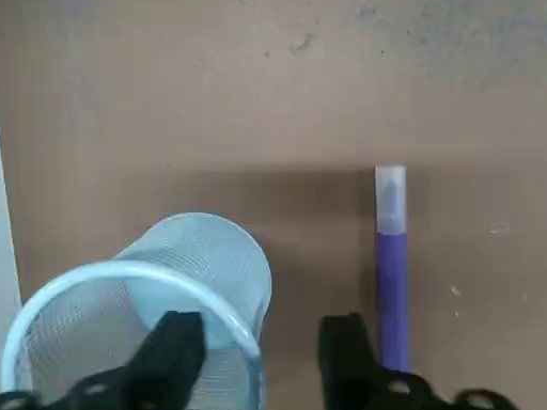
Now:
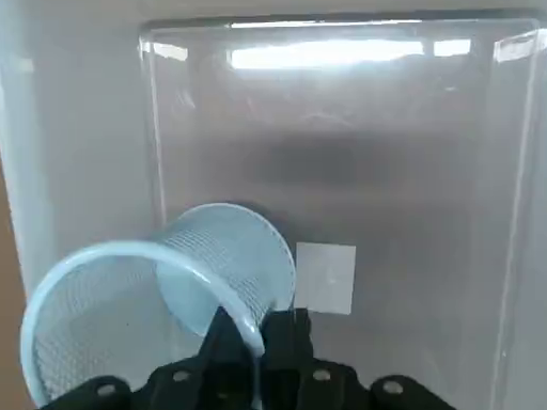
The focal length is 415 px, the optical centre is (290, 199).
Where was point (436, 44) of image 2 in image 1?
out of view
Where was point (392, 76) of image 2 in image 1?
out of view
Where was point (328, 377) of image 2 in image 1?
on the gripper
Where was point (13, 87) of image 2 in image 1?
out of view
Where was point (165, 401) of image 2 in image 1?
on the gripper
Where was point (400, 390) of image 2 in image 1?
on the gripper
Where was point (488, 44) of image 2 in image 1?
out of view
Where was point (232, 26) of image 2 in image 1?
out of view
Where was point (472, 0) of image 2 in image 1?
out of view
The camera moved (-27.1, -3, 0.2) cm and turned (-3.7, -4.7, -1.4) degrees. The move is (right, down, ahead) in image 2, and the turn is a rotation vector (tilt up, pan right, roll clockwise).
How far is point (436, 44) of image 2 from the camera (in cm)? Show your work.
In image 1: out of view, so can't triangulate
Estimated depth ≈ 21.8 cm
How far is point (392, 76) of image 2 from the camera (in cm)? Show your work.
In image 1: out of view, so can't triangulate
Estimated depth ≈ 22.4 cm
